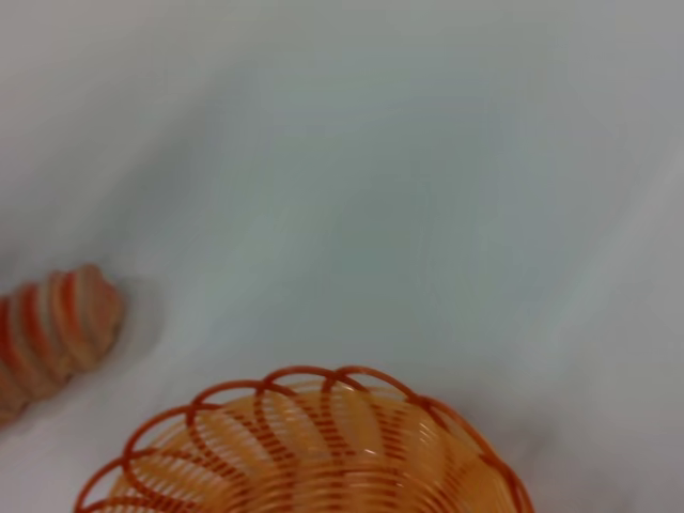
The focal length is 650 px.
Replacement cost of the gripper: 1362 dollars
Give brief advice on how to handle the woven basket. Grip the rim gently.
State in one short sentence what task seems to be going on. The robot seems to be moving a bread-like item into or out of a basket.
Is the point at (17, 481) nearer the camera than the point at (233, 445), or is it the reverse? the point at (233, 445)
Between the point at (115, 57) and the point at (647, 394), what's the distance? 41.8 cm
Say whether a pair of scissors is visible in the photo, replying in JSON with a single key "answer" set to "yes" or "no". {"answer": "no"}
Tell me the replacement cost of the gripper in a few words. 1362 dollars
